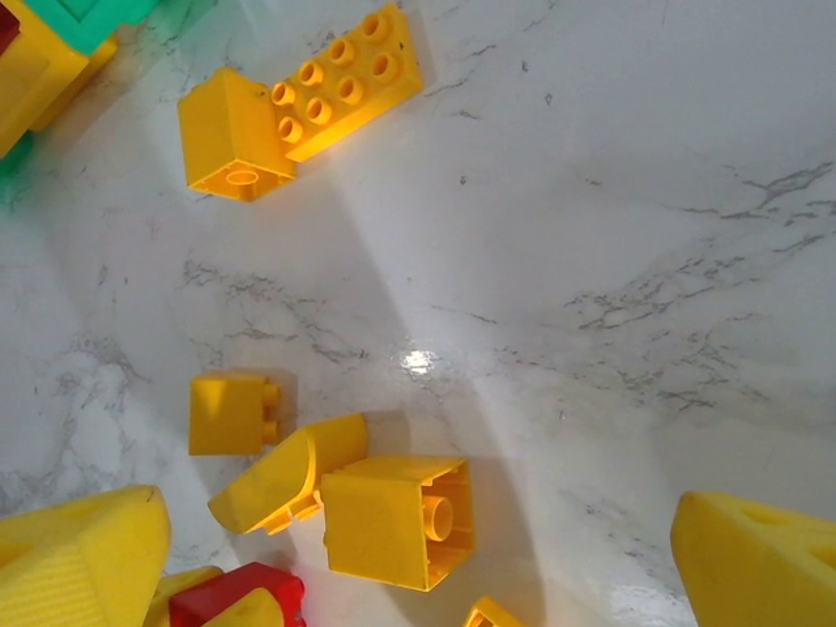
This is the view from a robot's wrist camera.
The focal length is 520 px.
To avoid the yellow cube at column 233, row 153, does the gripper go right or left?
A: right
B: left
A
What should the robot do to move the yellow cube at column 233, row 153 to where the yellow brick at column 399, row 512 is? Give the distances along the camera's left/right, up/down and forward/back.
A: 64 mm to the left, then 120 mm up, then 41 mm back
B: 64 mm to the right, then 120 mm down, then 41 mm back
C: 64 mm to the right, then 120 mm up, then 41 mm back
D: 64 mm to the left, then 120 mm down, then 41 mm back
B
